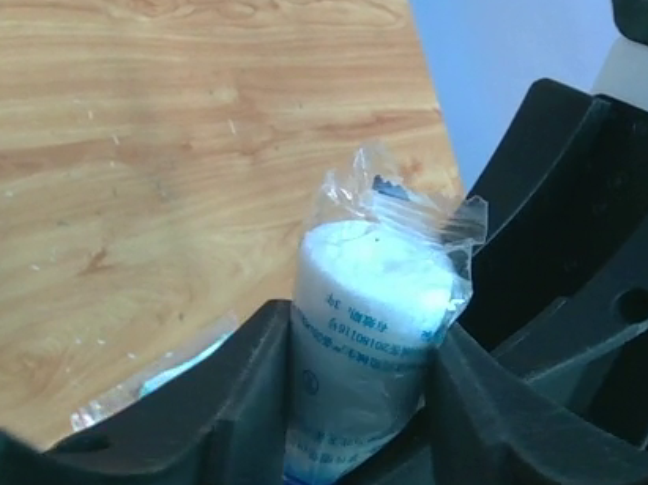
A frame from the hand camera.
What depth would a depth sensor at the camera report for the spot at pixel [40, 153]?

377 mm.

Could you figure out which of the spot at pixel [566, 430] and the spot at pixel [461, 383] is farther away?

The spot at pixel [461, 383].

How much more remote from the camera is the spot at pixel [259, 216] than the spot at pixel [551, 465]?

441 mm.

